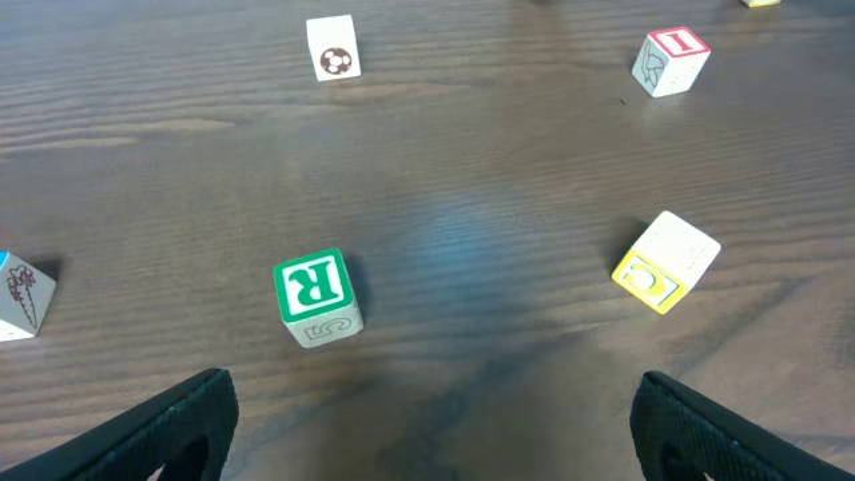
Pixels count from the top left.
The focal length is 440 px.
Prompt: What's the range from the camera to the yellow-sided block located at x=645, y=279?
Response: 20.0 centimetres

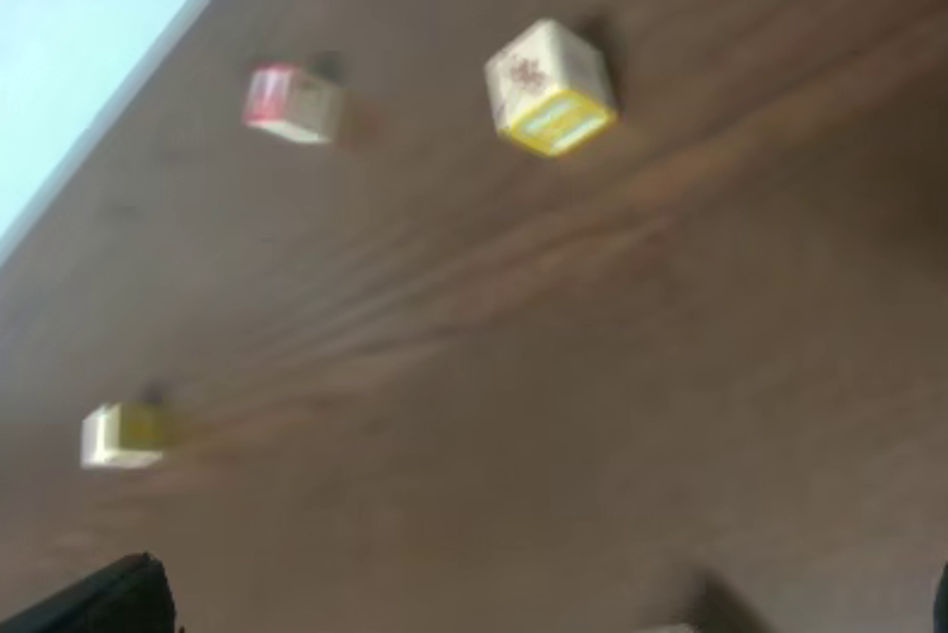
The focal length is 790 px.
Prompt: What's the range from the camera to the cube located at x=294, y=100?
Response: 39.2 centimetres

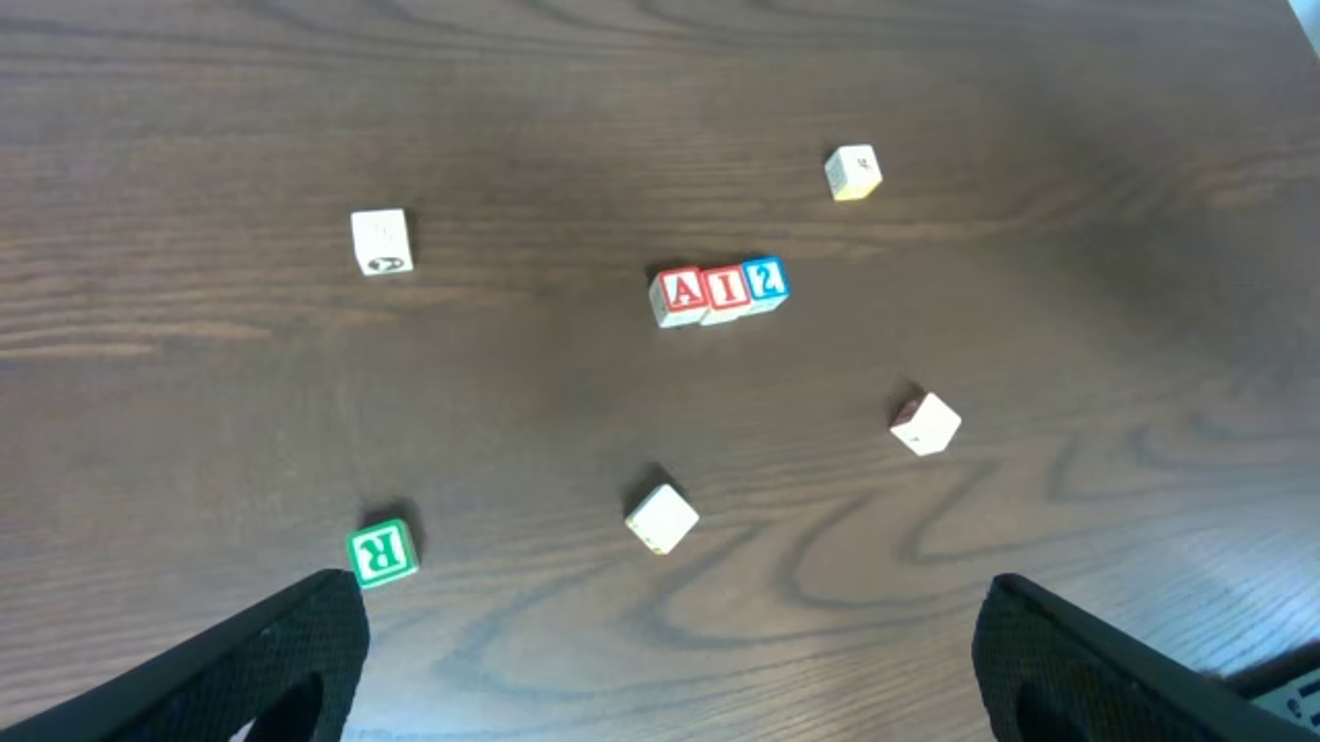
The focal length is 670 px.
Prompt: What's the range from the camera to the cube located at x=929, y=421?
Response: 46.8 centimetres

